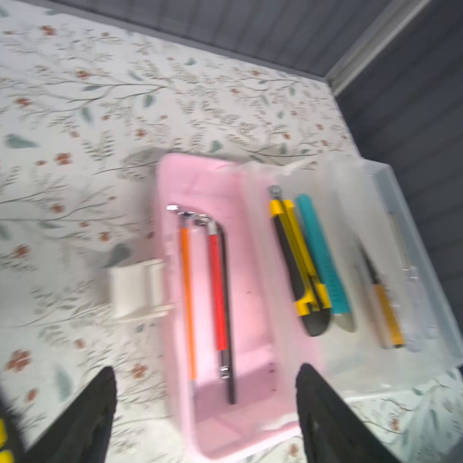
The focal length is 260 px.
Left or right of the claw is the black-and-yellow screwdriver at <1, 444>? left
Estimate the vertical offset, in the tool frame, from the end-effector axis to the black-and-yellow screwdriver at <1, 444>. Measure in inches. 4.8 down
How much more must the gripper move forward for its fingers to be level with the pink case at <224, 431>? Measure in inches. 2.9
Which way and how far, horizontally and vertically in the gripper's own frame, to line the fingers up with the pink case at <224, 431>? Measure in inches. 0.7 to the right and 6.7 down
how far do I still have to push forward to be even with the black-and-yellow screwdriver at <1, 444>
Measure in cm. 4.3
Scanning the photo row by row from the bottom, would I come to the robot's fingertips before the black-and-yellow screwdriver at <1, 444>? no
